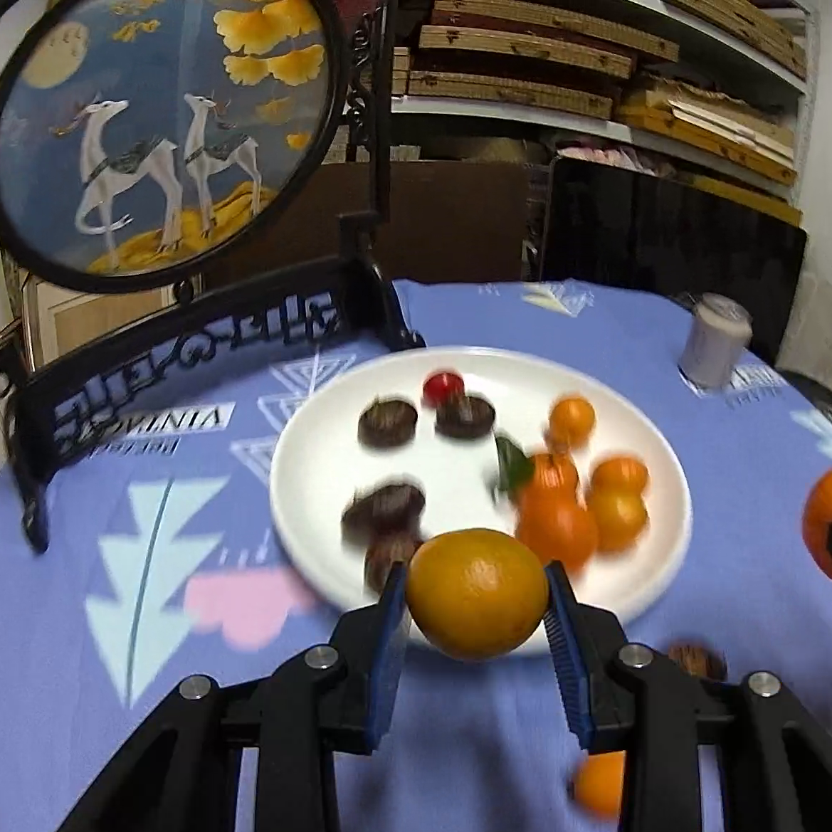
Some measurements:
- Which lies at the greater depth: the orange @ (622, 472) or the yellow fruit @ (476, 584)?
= orange
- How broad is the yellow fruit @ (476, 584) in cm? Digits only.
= 3.6
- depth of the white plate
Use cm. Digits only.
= 26.6
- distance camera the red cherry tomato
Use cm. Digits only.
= 32.0
